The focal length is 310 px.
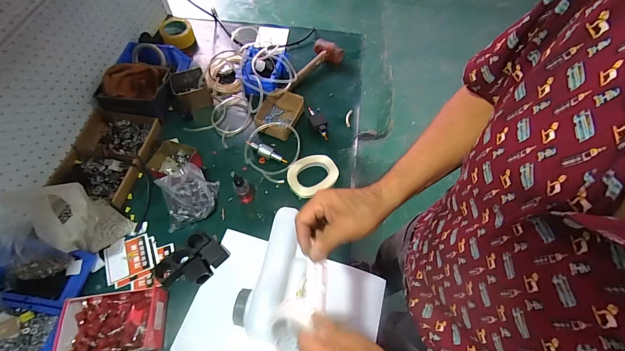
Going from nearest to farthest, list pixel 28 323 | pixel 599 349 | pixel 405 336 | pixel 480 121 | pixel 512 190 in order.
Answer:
pixel 599 349
pixel 512 190
pixel 480 121
pixel 28 323
pixel 405 336

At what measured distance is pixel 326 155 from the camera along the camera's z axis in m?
0.857

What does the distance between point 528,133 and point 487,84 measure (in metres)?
0.162

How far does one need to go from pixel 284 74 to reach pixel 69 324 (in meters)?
0.838

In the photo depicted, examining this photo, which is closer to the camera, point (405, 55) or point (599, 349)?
point (599, 349)

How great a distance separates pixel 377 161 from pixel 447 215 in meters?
1.360

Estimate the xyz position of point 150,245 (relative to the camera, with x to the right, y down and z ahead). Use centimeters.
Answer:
(-38.4, 16.6, 73.4)

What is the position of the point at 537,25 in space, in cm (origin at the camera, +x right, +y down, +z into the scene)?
(22.9, -15.3, 31.5)

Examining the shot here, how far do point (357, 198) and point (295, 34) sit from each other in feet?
3.009

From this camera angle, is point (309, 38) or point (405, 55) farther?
point (405, 55)

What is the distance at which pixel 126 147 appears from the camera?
859mm

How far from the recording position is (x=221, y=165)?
84.4 centimetres

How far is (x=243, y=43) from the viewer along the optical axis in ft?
3.561

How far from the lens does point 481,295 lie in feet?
0.947

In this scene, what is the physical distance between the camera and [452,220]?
1.209 feet

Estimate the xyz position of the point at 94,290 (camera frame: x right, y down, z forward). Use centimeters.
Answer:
(-47.2, 25.0, 67.3)

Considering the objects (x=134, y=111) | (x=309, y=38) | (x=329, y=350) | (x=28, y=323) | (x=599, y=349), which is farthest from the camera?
(x=309, y=38)

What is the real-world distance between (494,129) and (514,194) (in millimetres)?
71

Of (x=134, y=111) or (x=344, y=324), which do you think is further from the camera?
(x=134, y=111)

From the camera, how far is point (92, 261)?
68.7 centimetres

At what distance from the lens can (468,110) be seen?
42.0cm

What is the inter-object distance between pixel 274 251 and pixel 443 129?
0.397 metres

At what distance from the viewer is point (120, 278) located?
27.16 inches
